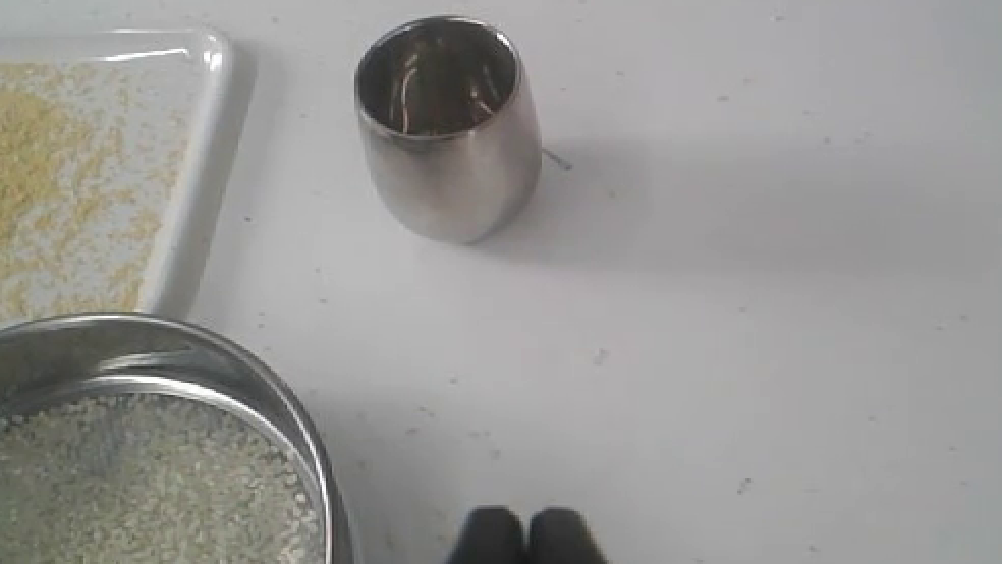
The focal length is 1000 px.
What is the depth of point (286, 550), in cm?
33.5
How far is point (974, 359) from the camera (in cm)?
39.8
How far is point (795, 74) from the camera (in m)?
0.490
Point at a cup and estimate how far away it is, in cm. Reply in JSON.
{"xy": [442, 98], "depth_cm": 44.0}
